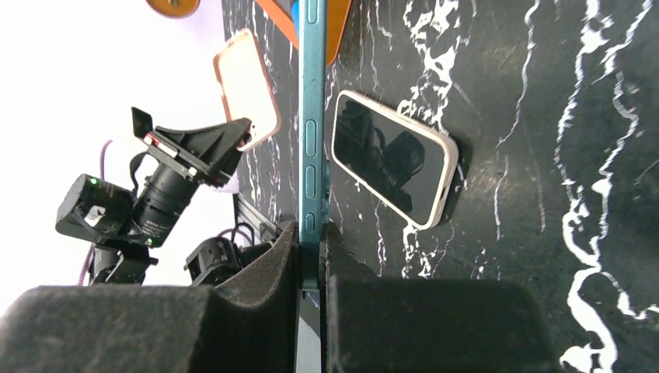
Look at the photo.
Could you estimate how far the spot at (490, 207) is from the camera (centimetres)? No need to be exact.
About 22 centimetres.

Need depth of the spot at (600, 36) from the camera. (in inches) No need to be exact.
About 6 inches.

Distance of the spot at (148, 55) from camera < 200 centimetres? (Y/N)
Y.

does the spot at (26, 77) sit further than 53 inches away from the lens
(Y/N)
N.

